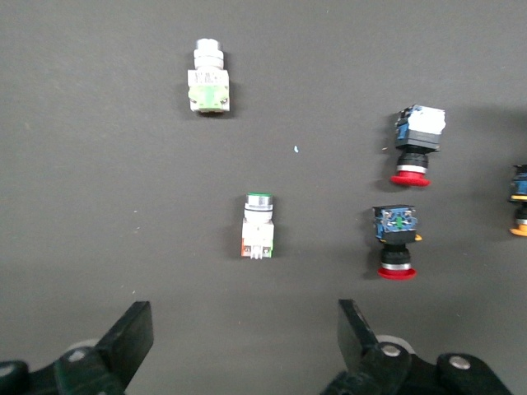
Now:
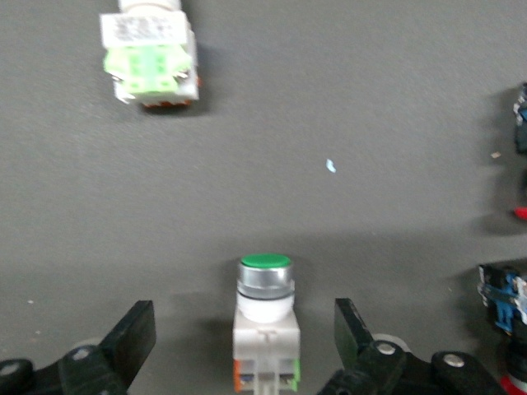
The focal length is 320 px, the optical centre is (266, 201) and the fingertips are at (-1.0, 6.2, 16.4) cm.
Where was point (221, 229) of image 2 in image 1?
[236, 178]
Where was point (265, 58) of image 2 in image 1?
[265, 90]
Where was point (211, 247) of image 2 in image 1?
[231, 188]
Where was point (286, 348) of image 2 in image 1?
[267, 234]
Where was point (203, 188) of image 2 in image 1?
[229, 157]
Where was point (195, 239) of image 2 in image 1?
[223, 184]
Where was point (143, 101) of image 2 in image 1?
[201, 110]
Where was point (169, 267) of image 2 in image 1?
[208, 197]
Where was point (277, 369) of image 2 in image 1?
[262, 244]
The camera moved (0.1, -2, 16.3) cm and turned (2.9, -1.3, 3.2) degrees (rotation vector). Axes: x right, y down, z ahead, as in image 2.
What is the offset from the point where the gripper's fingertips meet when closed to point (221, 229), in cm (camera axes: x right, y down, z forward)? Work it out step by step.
Same point in image 1: (236, 178)
Lens distortion: small
Corrected for the turn = (236, 178) rotated by (-2.9, 1.3, -3.2) degrees = (243, 196)
Parallax in y = 196 - 229 = -33 px
Pixels from centre = 196 - 201 = -5 px
Depth = (focal length * move down - pixels from centre * move ahead) / parallax = (320 * (-2) - (-5) * 16.3) / (-33) = (-640 - (-81.5)) / (-33) = -558.5 / (-33) = 16.9 cm
Right of the camera = (x - centre x) * depth / focal length = (221 - 266) * 16.9 / 320 = -2.4 cm
Down from the camera = (y - centre y) * depth / focal length = (229 - 201) * 16.9 / 320 = 1.5 cm
Offset = (right, down, depth) - fingertips = (-2.4, 1.5, 16.9) - (-1.0, 6.2, 16.4) = (-1.4, -4.7, 0.5) cm
If I closed now, would that point be between the fingertips? no
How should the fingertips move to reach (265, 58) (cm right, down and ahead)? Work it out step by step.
Same point in image 1: (265, 90)
Lens distortion: small
Corrected for the turn = (265, 90) rotated by (-2.9, 1.3, -3.2) degrees = (267, 108)
Parallax in y = 108 - 58 = 50 px
Pixels from centre = 108 - 201 = -93 px
Depth = (focal length * move down - pixels from centre * move ahead) / parallax = (320 * (-2) - (-93) * 16.3) / 50 = (-640 - (-1515.9)) / 50 = 875.9 / 50 = 17.5 cm
Right of the camera = (x - centre x) * depth / focal length = (265 - 266) * 17.5 / 320 = -0.1 cm
Down from the camera = (y - centre y) * depth / focal length = (58 - 201) * 17.5 / 320 = -7.8 cm
Offset = (right, down, depth) - fingertips = (-0.1, -7.8, 17.5) - (-1.0, 6.2, 16.4) = (0.9, -14.0, 1.1) cm
If I closed now, would that point be between the fingertips? no
